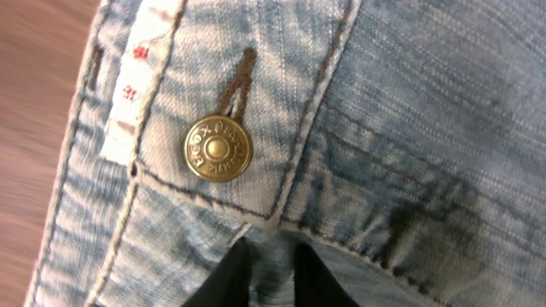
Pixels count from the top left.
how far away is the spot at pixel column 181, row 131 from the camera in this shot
87mm.

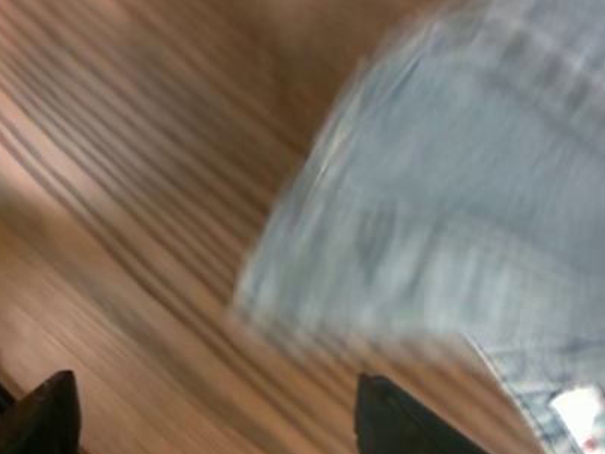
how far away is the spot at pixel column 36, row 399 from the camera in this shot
72mm.

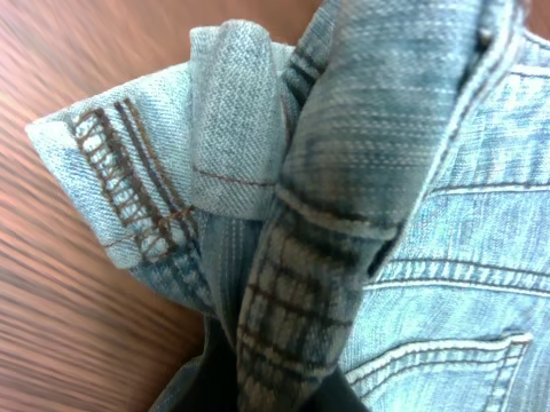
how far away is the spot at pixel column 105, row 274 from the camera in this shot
115mm.

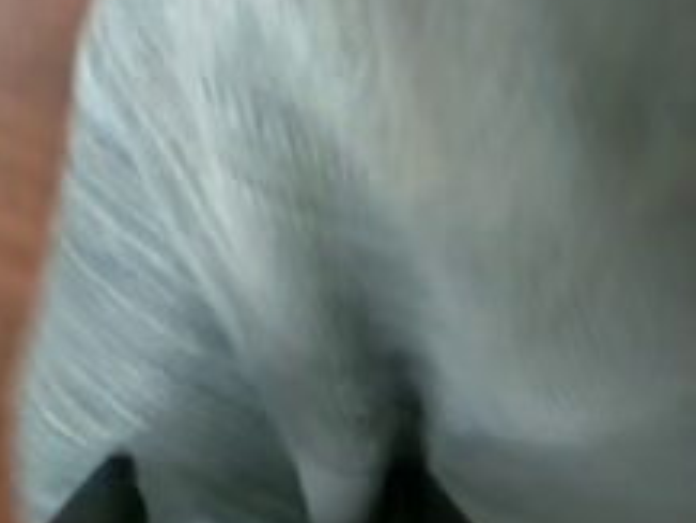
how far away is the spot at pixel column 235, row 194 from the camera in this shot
98mm.

